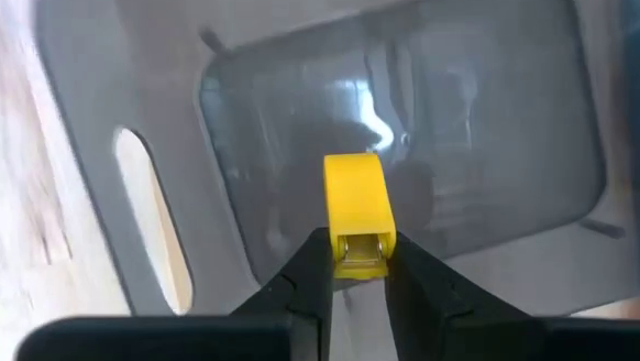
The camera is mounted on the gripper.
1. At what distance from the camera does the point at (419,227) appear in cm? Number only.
16.9
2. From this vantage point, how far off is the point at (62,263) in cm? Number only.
16.9
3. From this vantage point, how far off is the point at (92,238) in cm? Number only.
16.8
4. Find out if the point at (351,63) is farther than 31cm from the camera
no
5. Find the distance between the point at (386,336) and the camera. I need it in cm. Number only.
17.5
